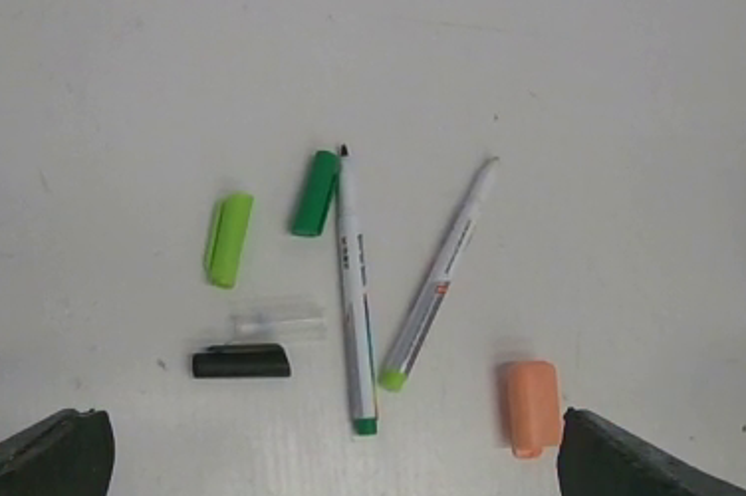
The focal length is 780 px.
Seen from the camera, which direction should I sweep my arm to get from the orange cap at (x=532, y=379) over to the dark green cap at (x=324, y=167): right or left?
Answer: Left.
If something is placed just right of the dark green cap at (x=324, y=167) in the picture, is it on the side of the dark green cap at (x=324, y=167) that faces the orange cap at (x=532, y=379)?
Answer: Yes.
